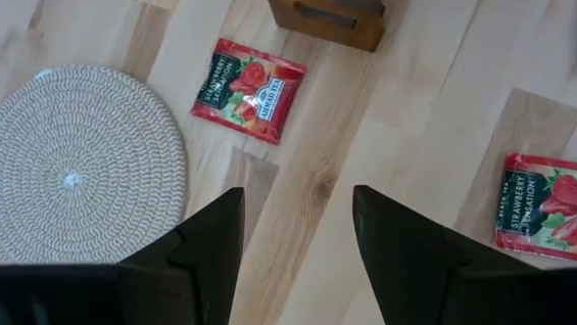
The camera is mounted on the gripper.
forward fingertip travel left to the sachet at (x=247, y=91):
16.0 centimeters
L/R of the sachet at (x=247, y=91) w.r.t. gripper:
left
